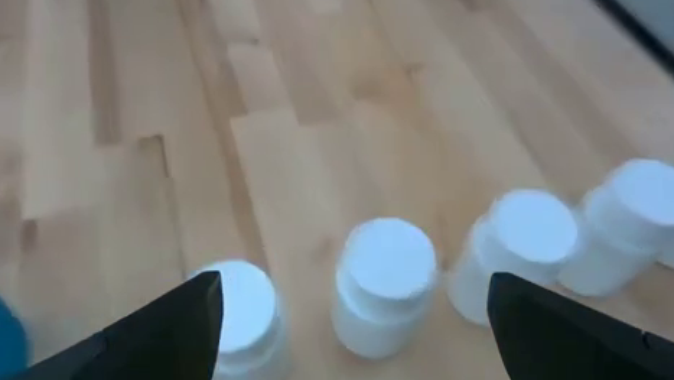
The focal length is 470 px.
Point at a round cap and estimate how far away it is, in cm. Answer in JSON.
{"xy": [644, 205], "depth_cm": 20.6}
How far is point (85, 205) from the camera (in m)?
0.294
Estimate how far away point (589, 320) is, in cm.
7.9
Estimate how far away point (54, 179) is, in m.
0.306
